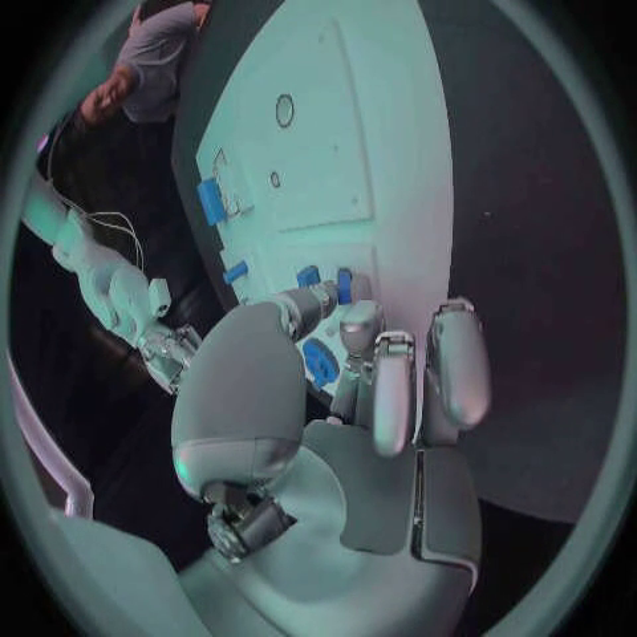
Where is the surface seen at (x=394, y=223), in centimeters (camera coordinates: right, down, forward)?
(4.7, -4.9, 10.5)

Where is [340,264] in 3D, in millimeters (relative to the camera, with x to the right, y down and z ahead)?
(16, -36, 146)

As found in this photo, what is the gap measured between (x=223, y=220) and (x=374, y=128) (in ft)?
0.91

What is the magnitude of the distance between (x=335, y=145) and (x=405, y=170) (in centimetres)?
4.7

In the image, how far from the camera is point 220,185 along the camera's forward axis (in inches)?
7.70

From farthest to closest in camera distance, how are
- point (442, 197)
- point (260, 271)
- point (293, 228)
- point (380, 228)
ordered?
point (260, 271), point (293, 228), point (380, 228), point (442, 197)

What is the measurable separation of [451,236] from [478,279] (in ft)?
0.09

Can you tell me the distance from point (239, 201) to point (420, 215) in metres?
0.19

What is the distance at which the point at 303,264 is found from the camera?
17.8 centimetres

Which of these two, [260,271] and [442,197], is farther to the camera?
[260,271]

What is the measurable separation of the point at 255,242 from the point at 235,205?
50 mm

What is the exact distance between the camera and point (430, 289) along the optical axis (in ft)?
0.36

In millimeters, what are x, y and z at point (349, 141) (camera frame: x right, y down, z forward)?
(18, -88, 91)

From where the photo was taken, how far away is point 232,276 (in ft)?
0.81

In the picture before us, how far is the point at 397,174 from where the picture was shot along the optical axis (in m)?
0.09

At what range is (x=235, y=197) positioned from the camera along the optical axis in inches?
7.03

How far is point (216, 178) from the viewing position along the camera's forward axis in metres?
0.21

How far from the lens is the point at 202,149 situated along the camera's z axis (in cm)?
21.4

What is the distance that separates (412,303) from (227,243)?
1.020ft

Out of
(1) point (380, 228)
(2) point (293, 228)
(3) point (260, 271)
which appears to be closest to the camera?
(1) point (380, 228)

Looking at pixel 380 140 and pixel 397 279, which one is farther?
pixel 397 279

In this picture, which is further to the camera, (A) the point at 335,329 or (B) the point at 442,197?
(A) the point at 335,329

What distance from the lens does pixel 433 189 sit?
0.261 feet
